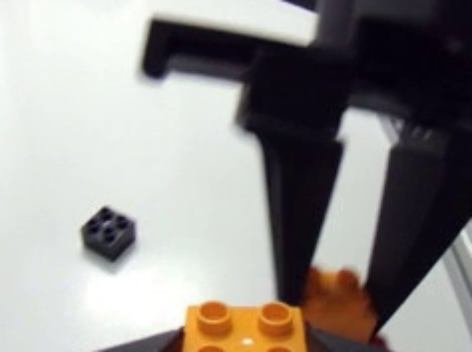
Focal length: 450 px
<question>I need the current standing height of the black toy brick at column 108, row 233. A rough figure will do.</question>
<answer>1 in</answer>
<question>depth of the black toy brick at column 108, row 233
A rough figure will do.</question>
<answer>13 in</answer>
